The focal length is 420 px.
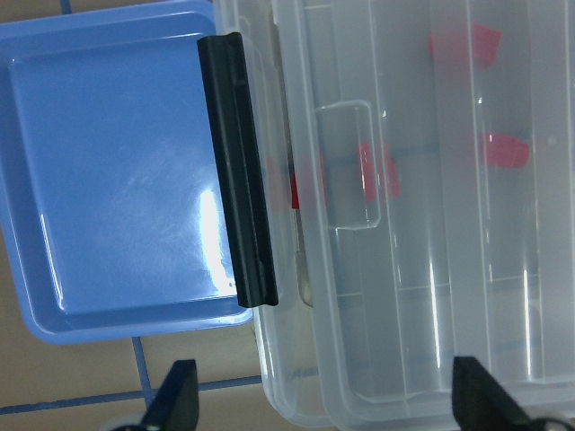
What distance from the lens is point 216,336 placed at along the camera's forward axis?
474 mm

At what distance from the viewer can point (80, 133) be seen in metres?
0.440

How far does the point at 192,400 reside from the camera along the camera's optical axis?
140 millimetres

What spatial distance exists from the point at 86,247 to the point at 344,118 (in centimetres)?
31.3

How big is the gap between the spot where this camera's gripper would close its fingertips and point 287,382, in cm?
16.0

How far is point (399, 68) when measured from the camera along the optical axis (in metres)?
0.424

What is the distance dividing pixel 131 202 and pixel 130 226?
2.7 cm

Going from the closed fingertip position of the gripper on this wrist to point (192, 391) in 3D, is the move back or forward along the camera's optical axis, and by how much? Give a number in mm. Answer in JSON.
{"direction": "back", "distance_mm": 20}

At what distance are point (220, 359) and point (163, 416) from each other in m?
0.387

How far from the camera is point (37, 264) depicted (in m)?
0.449

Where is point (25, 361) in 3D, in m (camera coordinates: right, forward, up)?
(-0.308, 0.483, -0.168)

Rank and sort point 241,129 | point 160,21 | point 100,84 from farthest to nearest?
point 100,84 → point 160,21 → point 241,129

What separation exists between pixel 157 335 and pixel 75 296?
101 millimetres

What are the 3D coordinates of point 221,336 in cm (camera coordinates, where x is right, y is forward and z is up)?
(-7.8, 47.4, -13.6)

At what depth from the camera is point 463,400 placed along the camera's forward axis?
135 mm

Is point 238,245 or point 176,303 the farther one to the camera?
point 176,303

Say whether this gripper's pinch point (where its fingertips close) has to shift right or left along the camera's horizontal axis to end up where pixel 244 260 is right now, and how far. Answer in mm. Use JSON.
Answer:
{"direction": "left", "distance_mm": 42}

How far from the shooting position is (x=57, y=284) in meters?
0.465

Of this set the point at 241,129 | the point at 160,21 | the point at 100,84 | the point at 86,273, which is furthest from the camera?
the point at 86,273

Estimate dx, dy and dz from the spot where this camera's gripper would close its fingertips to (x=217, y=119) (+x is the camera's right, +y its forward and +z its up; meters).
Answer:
(-0.058, 0.102, 0.119)

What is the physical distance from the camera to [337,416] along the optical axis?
30.8 centimetres

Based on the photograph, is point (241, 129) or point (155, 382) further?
point (155, 382)

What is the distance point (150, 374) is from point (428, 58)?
46.2 centimetres

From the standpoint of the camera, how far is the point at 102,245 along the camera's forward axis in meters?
0.458

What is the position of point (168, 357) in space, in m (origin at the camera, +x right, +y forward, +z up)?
(-0.140, 0.479, -0.162)

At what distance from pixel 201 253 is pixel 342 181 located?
0.566 feet

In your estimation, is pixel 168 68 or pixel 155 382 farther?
pixel 155 382
